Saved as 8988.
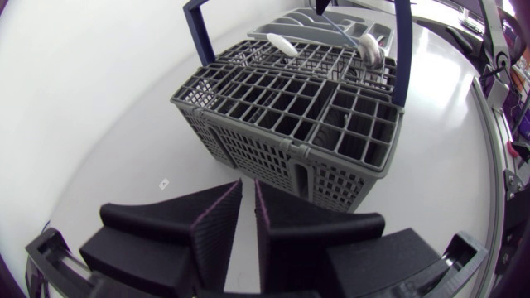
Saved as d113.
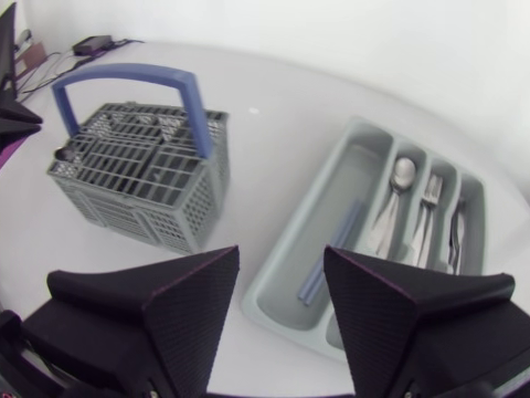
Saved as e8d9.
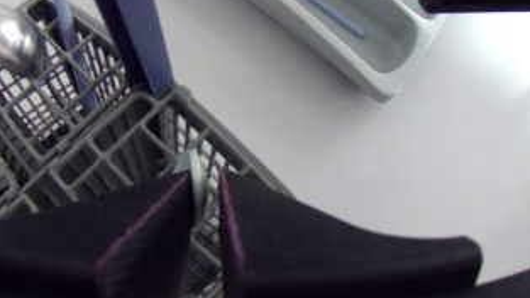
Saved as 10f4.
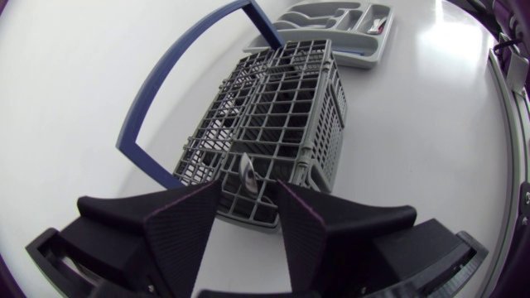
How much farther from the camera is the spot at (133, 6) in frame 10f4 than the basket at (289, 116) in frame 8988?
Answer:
301 millimetres
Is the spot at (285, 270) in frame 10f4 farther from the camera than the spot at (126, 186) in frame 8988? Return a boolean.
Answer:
False
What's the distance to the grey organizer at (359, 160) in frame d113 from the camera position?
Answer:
412 millimetres
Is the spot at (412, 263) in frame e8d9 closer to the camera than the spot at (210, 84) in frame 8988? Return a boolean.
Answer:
True
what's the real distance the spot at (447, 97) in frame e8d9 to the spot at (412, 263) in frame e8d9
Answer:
308 millimetres
